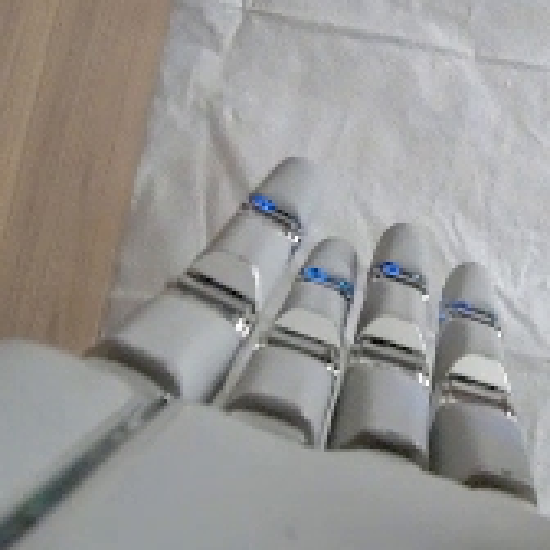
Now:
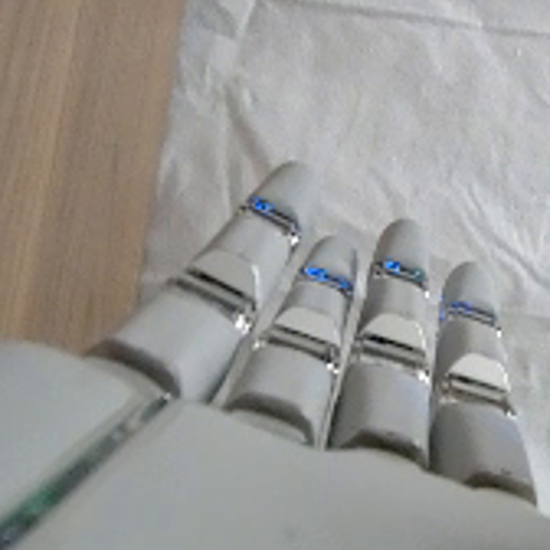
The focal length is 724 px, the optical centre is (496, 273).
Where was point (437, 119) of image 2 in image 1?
[422, 146]
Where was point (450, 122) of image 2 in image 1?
[435, 150]
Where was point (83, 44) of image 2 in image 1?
[55, 62]
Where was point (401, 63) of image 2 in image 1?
[388, 88]
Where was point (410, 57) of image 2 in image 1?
[398, 82]
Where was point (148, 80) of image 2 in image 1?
[127, 94]
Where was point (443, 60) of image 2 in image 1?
[431, 87]
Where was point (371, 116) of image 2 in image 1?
[355, 140]
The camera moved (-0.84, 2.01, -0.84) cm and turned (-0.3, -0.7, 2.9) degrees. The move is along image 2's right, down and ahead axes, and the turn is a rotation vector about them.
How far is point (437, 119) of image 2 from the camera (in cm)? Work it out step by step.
In image 1: (422, 146)
Lens distortion: small, but non-square pixels can throw off triangulation
Depth ≈ 54.7 cm
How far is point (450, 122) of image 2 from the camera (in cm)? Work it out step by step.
In image 1: (435, 150)
Lens distortion: small, but non-square pixels can throw off triangulation
Depth ≈ 54.8 cm
